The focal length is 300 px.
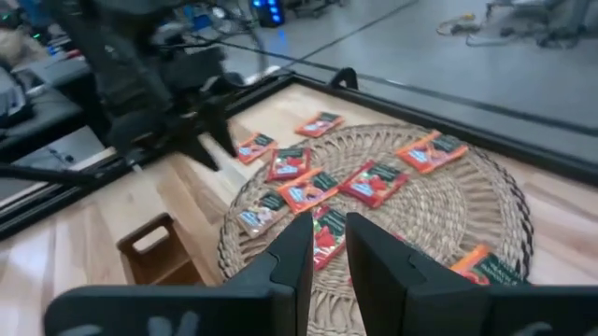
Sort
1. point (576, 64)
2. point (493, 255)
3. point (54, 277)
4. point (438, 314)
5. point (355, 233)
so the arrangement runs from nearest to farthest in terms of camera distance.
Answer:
point (438, 314) < point (355, 233) < point (493, 255) < point (54, 277) < point (576, 64)

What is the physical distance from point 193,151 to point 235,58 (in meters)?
3.762

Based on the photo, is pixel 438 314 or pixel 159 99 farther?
pixel 159 99

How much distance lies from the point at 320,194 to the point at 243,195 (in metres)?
0.124

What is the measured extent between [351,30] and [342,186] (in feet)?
12.234

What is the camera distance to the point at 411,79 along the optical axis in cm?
242.6

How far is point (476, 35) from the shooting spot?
277.6 cm

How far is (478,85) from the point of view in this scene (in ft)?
7.055

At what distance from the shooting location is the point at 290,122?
0.611 metres

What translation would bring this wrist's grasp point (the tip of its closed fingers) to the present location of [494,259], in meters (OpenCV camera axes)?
(0.177, 0.068, 0.180)

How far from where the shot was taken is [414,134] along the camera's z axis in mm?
477

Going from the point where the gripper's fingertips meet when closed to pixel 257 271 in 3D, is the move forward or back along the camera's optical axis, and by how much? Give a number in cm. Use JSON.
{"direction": "back", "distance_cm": 4.4}

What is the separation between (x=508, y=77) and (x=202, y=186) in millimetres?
2397

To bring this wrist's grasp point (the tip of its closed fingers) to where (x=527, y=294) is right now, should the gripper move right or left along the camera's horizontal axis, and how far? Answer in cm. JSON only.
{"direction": "right", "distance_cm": 1.7}

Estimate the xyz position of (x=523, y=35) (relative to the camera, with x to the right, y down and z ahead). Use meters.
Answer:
(1.893, -1.136, 2.544)

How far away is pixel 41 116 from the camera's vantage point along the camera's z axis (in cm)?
84.2

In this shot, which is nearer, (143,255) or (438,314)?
(438,314)

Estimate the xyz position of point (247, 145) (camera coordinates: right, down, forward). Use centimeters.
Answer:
(-10.1, -4.8, 58.2)

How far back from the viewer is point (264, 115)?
0.664 metres

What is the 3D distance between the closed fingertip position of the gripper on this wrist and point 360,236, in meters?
0.024

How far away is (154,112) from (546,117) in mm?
2121

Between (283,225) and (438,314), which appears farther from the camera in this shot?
(283,225)

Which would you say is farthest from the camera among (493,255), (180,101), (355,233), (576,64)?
(576,64)

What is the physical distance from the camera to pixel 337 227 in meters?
0.364

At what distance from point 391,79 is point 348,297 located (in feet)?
8.110

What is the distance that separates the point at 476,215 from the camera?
33.7cm

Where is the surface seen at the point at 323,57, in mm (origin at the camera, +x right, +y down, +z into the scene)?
(255, -1201, 3231)
